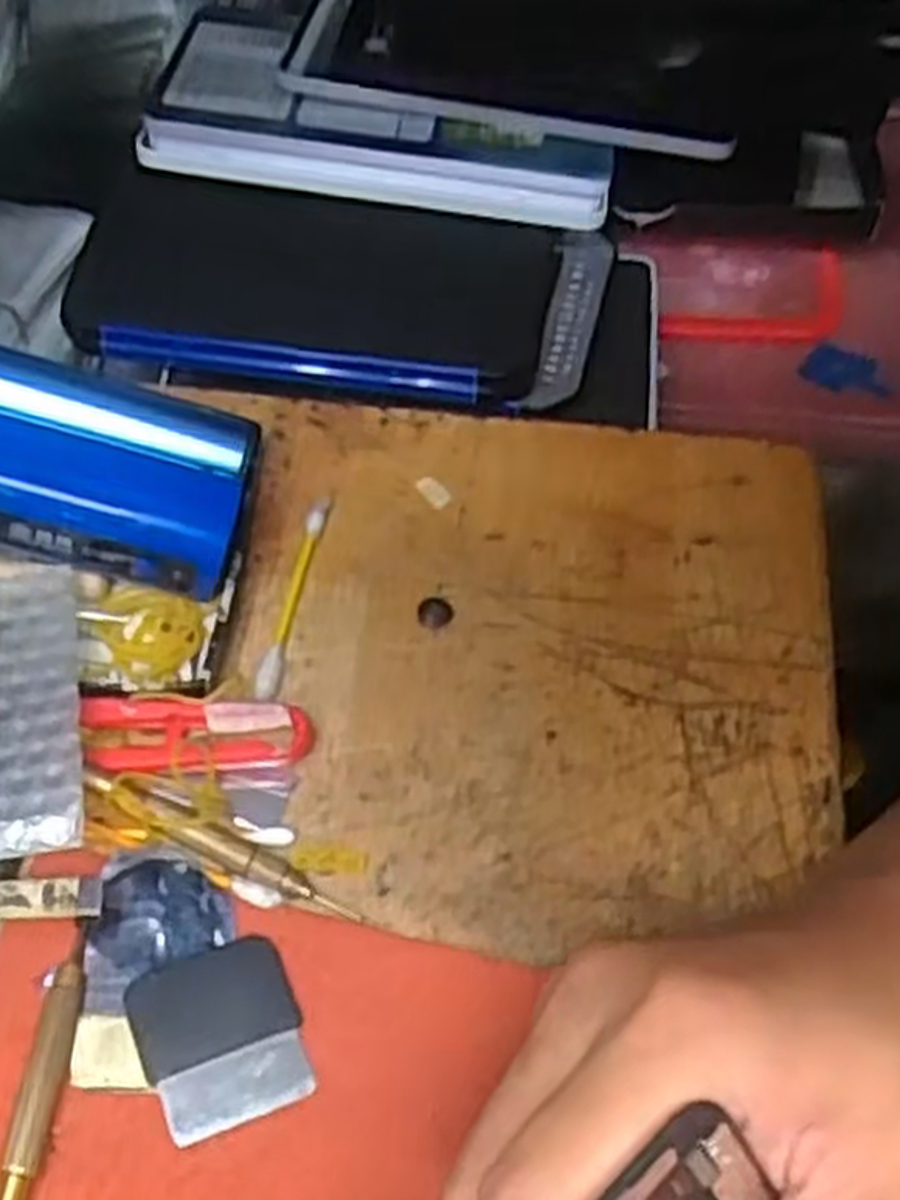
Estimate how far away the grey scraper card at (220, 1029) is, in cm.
30.1
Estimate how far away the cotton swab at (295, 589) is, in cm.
37.7
